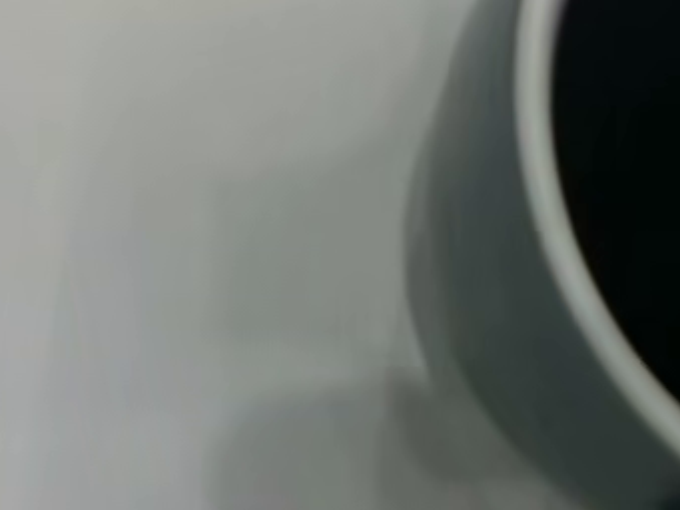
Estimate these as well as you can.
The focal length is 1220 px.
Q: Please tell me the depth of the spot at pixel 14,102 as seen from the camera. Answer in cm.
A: 21.6 cm
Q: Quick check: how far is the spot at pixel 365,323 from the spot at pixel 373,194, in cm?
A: 2.2 cm
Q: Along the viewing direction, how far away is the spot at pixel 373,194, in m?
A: 0.208 m
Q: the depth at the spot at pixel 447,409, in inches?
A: 7.9 in
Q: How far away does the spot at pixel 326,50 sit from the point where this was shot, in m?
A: 0.212 m
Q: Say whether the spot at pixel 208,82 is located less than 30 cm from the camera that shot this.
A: yes
